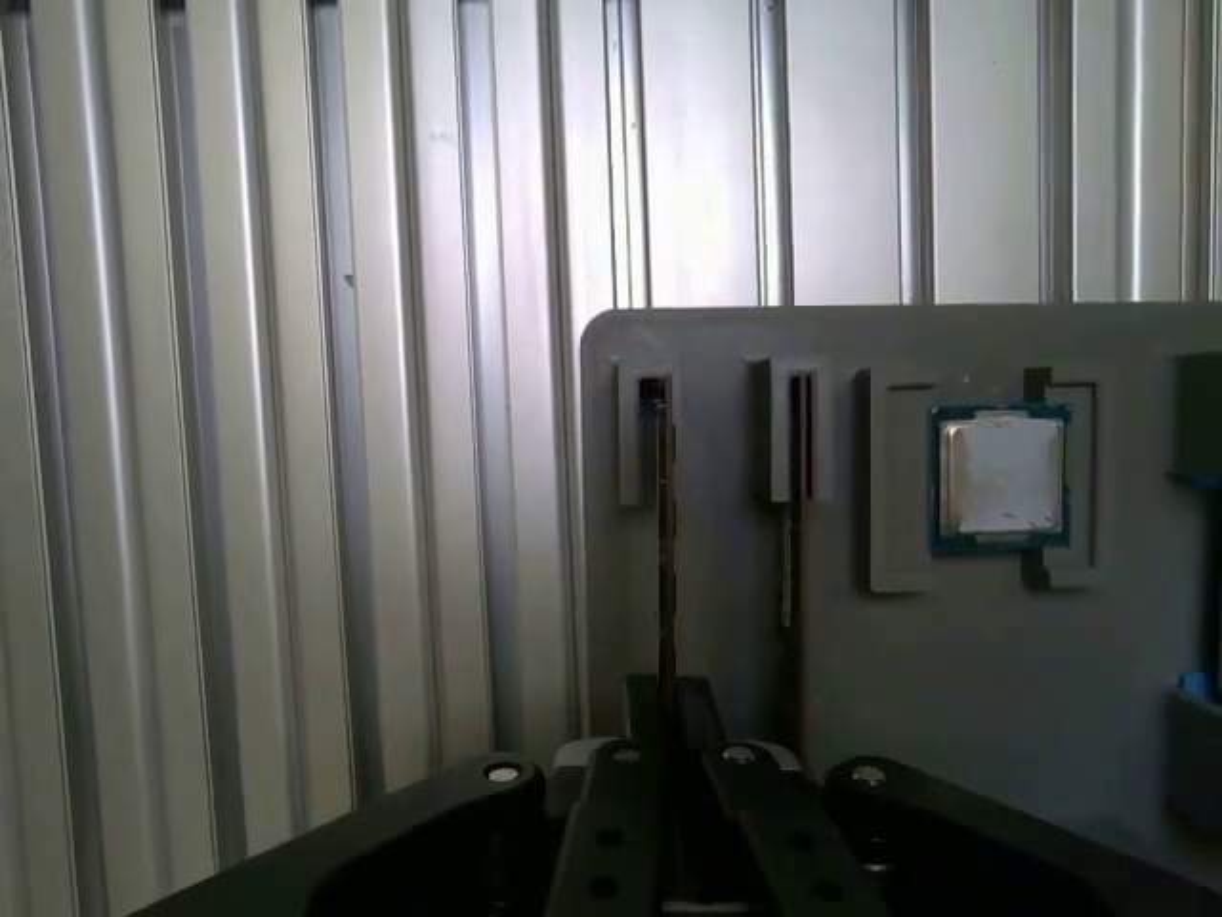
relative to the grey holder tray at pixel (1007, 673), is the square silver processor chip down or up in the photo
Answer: up
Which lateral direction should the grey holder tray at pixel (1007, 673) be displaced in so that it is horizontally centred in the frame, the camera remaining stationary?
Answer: left
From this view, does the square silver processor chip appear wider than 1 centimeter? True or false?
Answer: true
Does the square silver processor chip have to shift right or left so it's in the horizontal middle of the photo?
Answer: left
